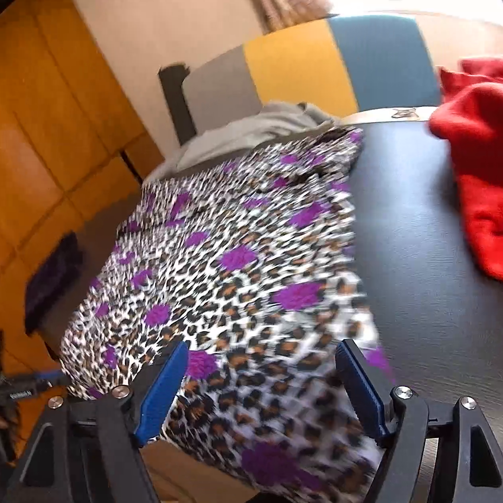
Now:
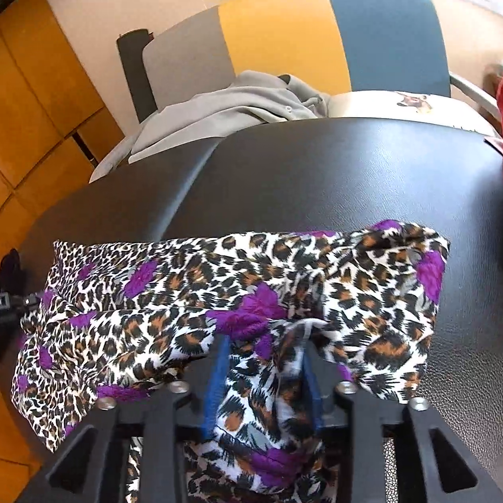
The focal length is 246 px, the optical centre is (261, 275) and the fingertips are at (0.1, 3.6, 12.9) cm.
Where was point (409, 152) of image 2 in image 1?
[390, 147]
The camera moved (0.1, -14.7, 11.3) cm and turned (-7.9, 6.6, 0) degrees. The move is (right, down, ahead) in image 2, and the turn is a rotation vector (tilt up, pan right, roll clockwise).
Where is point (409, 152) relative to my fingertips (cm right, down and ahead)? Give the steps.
Match in image 1: (390, 147)
Lens distortion: too large to triangulate
Depth ~ 20.6 cm
Right of the camera ~ 16.1 cm
Down from the camera ~ -13.4 cm
Offset = (right, down, depth) - fingertips = (16.1, -13.4, 20.6) - (0.1, 3.6, 12.9) = (16.0, -17.0, 7.7) cm
Between the fingers? no
